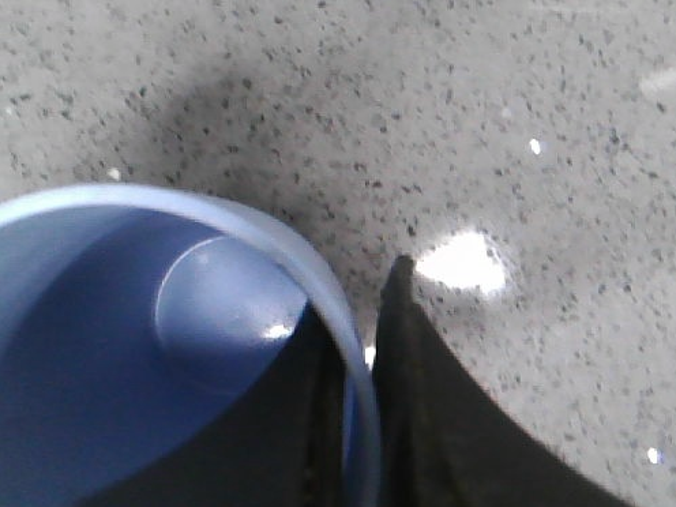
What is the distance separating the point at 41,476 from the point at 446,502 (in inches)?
3.56

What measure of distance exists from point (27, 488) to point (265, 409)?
67 mm

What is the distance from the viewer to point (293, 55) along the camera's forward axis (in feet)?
0.645

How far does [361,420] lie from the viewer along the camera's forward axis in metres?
0.095

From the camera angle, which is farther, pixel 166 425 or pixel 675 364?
pixel 675 364

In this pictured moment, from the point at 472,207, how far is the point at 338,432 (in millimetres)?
121

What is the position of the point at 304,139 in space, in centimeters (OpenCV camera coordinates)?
(-1.0, -3.4, 19.9)

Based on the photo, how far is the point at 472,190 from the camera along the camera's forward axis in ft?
0.658

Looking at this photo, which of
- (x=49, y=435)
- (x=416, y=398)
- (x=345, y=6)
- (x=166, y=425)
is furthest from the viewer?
(x=345, y=6)

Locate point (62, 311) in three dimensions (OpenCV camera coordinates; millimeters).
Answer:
(-56, 12, 142)

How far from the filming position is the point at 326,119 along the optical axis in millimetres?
198

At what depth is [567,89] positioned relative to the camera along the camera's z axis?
0.651 feet

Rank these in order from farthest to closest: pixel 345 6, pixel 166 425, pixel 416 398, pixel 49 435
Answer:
pixel 345 6, pixel 166 425, pixel 49 435, pixel 416 398

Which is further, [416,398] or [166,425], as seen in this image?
[166,425]

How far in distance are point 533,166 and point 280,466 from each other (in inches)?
6.13

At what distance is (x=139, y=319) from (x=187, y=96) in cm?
6.6

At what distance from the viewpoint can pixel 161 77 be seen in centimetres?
19.7

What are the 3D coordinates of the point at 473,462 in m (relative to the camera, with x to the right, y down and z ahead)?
(0.014, 0.021, 0.069)

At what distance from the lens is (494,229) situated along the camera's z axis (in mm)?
202

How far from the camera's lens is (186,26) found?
19.5cm

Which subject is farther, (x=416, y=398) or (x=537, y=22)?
(x=537, y=22)

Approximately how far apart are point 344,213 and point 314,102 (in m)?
0.034

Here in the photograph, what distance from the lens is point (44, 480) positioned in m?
0.128
